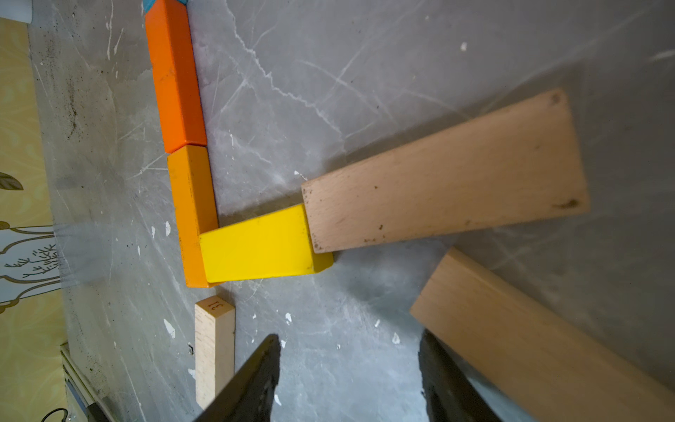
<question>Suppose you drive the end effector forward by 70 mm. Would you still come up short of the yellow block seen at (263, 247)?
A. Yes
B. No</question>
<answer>B</answer>
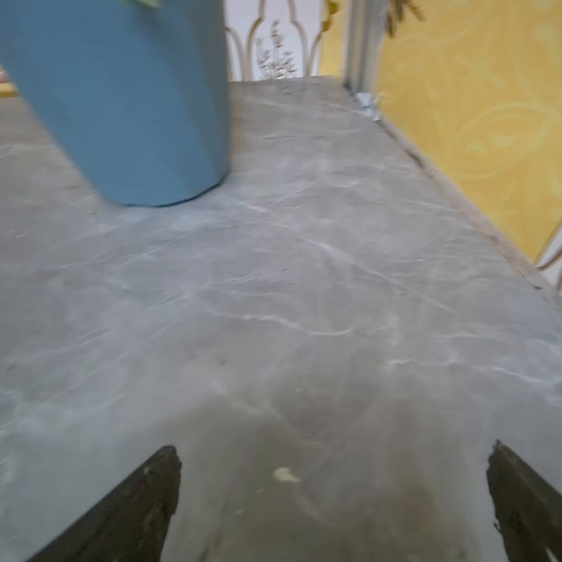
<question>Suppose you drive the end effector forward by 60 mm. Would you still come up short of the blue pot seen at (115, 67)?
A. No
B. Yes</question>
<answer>B</answer>
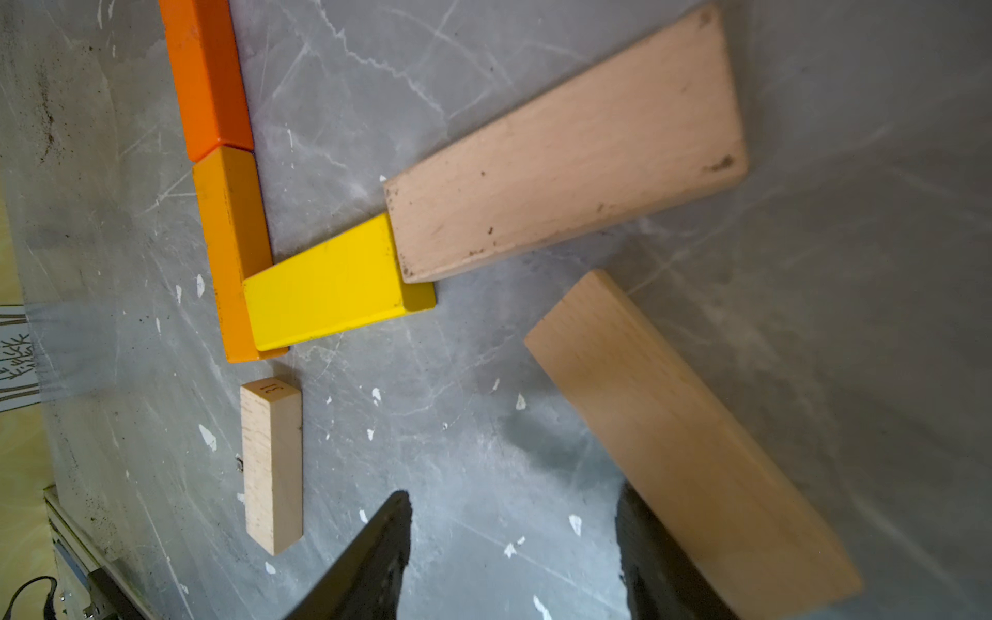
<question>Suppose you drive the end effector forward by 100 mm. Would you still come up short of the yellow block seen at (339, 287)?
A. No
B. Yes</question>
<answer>A</answer>
